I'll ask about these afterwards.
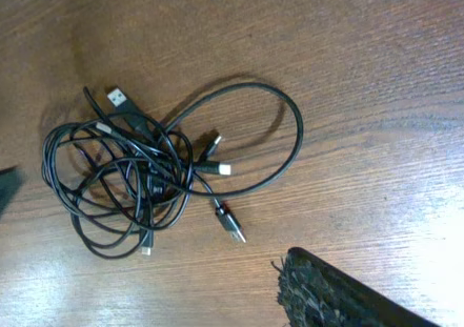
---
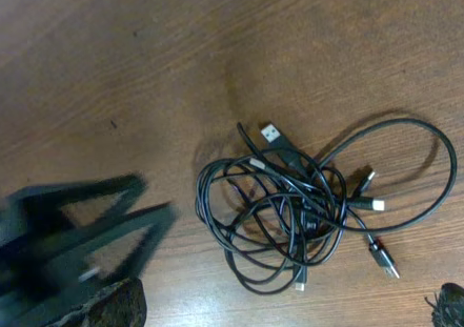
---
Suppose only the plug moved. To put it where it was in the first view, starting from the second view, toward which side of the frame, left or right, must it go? left
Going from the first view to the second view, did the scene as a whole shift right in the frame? yes
